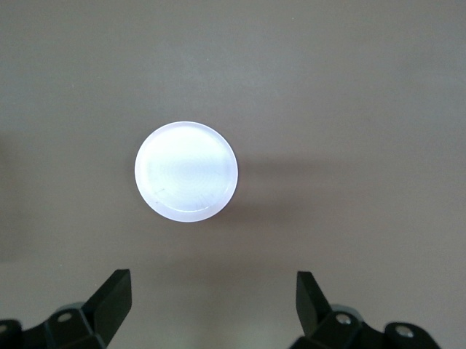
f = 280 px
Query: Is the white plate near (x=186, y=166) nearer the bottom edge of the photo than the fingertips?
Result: no
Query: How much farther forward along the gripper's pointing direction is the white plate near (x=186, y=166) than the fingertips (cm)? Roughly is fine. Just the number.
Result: 36
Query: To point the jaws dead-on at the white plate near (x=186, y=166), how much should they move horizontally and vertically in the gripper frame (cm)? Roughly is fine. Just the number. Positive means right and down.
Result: -7, -3
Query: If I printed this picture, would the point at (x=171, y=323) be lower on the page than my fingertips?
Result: yes
